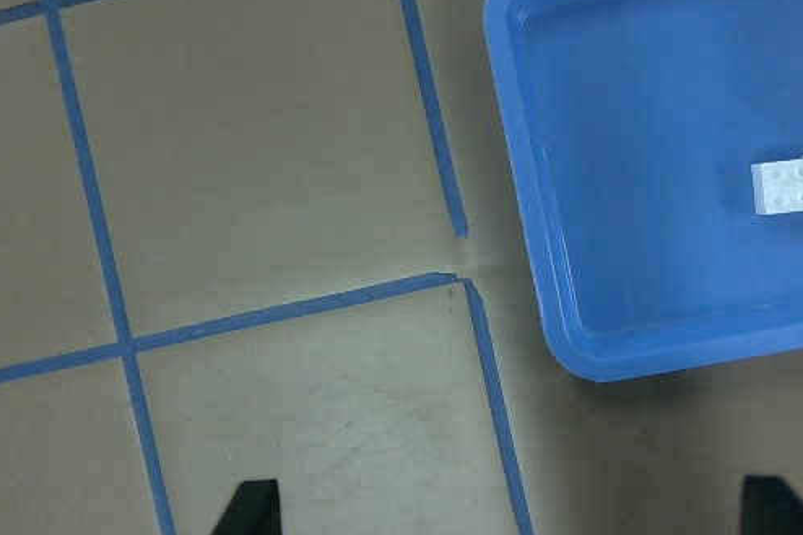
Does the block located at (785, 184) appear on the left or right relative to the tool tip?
Right

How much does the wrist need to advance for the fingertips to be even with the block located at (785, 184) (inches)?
12.1 inches

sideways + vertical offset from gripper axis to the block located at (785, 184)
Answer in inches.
Right 7.5 inches, up 1.7 inches

